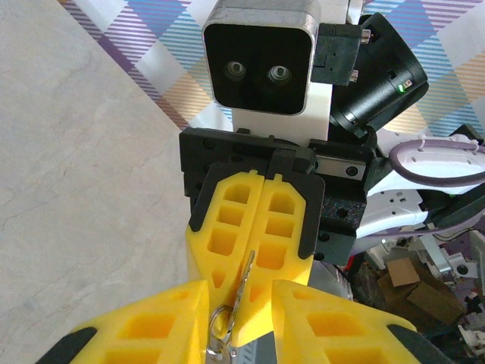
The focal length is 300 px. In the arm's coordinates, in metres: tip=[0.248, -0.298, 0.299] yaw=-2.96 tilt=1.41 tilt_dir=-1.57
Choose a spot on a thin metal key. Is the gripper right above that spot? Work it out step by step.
Thin metal key: pixel (242, 287)
Spot straight below the gripper: (217, 306)
Error right in the image ≈ 0.006 m
Error up in the image ≈ 0.007 m
Image right, in the arm's axes = (cos(yaw), sin(yaw)) = (cos(-2.96), sin(-2.96)) = (-0.984, -0.181)
Image up, in the arm's axes = (-sin(yaw), cos(yaw)) = (0.181, -0.984)
Move = error right * image right + error up * image up = 0.006 * (-0.984, -0.181) + 0.007 * (0.181, -0.984) = (-0.005, -0.008) m
Target = tip + move = (0.248, -0.298) + (-0.005, -0.008) = (0.243, -0.306) m
Distance to move = sqrt((-0.005)^2 + (-0.008)^2) = 0.009 m
Lined up (within 0.02 m)? 0.009 < 0.02, so yes
